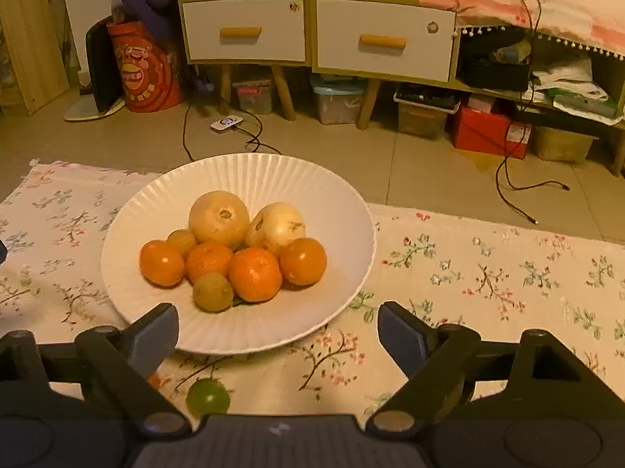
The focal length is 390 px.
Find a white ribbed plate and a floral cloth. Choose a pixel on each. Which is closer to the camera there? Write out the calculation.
White ribbed plate: at (135, 229), depth ≈ 31.1 cm
Floral cloth: at (516, 281), depth ≈ 27.9 cm
Comparison: 27.9 < 31.1
Closer: floral cloth
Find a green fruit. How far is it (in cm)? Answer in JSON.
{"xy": [207, 396], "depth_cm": 21.5}
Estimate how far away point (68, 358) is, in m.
0.078
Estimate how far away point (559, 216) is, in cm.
78.7
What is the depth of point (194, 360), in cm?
25.5
